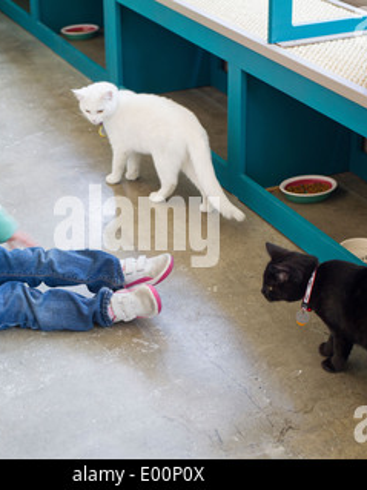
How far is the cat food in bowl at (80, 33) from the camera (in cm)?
398.6
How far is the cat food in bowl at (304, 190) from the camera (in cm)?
257.4
